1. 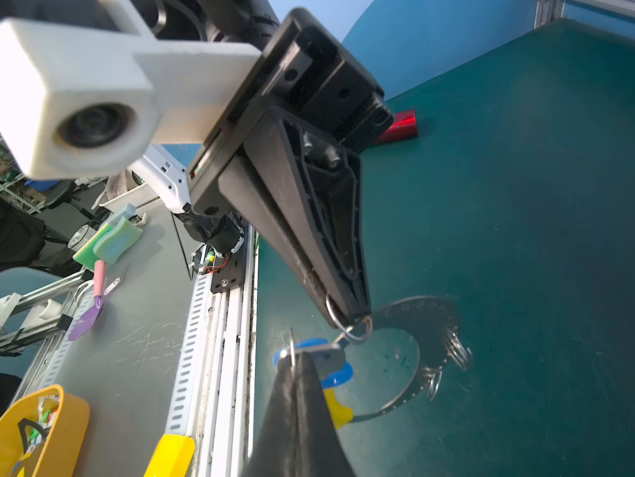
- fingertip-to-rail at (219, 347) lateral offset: 112 mm left
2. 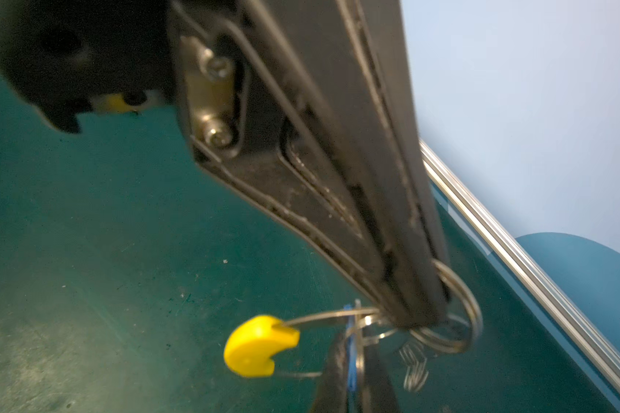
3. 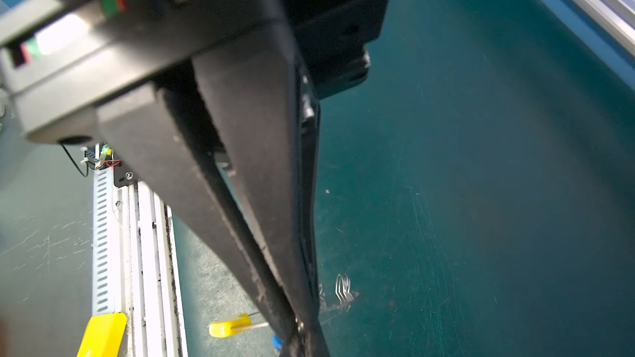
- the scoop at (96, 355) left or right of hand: left
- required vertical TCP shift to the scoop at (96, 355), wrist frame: 251 mm down
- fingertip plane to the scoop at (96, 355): 145 mm
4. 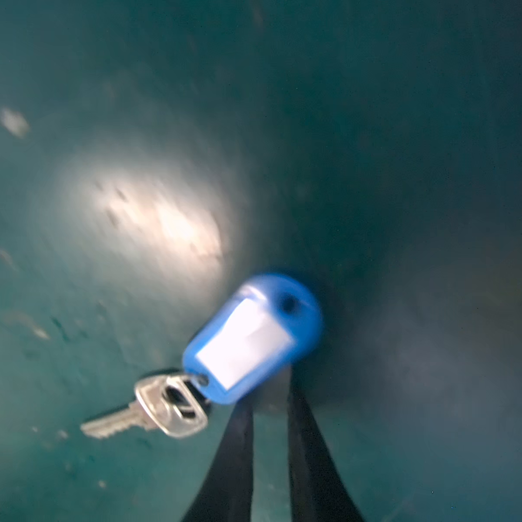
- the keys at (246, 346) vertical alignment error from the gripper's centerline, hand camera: 28 mm up
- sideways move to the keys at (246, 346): 4 mm left
